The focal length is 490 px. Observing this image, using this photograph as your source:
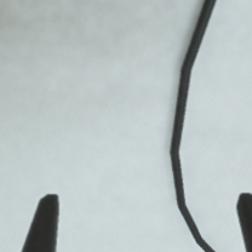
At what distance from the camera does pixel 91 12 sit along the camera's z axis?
12.6cm

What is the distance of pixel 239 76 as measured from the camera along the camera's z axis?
0.458 ft

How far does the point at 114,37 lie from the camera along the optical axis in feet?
0.43

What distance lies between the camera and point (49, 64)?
137 millimetres
